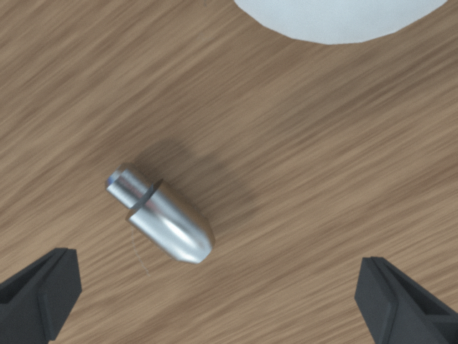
Operator: The plug closer than 60 mm to the fingertips?
Robot: Yep
Operator: Say whether the arm needs to shift left or right to align with the surface at (298,101).
Robot: Right
Operator: lateral delta fingertips to the surface at (212,322)
Robot: Left by 5 mm
Operator: left/right distance from the fingertips to the surface at (351,92)
Robot: Right by 44 mm
Operator: Estimate how far from the lens the surface at (212,322) is.
Robot: 161 mm
